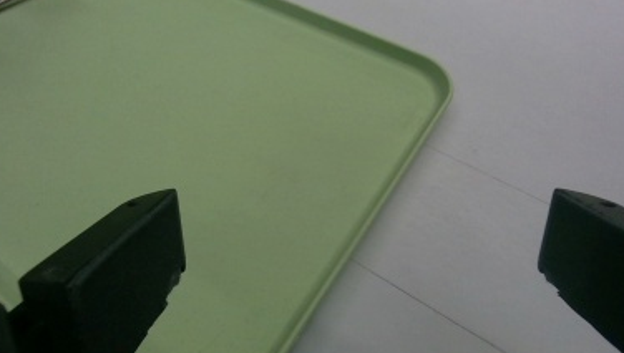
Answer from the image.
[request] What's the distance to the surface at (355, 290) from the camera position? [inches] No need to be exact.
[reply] 8
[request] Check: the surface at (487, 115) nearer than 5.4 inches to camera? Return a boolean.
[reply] False
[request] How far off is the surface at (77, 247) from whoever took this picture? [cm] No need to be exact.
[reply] 6
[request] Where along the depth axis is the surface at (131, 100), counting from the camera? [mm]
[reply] 263
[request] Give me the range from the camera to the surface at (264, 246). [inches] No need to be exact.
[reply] 8
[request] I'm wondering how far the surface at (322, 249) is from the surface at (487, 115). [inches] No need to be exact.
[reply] 6
